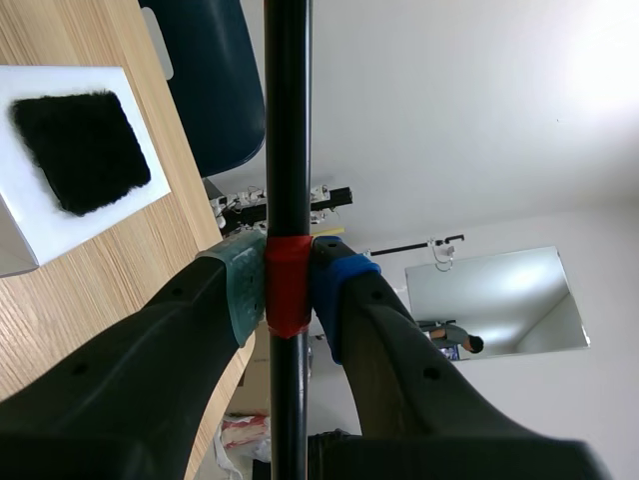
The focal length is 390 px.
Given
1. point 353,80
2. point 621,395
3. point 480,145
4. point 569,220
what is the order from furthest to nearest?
point 569,220 → point 621,395 → point 480,145 → point 353,80

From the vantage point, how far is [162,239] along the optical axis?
1.534 feet

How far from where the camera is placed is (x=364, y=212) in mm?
2278

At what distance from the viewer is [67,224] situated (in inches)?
9.71

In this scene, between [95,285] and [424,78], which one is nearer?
[95,285]

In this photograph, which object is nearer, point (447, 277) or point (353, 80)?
point (353, 80)

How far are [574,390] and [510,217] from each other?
1066mm

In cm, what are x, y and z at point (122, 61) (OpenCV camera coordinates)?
(-23.3, -20.2, 44.2)

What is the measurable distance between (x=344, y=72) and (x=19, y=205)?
139.6 centimetres

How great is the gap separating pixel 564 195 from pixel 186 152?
7.609 ft

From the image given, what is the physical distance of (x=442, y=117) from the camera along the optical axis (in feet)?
5.48

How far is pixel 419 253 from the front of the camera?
2637 mm

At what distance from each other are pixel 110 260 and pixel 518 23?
149.4 centimetres

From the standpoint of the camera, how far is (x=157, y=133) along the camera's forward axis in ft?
1.60

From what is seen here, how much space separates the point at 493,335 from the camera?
254.5 cm

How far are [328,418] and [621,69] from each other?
2.27m

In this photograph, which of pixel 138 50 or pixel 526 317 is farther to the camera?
pixel 526 317

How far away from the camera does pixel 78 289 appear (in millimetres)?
339

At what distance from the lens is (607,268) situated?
7.638 feet

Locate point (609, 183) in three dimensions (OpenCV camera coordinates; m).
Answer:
(1.596, -0.306, 2.170)

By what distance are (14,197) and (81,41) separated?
25.1 centimetres

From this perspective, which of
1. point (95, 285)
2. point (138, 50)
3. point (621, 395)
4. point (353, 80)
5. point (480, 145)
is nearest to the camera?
point (95, 285)

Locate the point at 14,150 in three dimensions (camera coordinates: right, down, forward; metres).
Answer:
(-0.178, -0.050, 0.220)
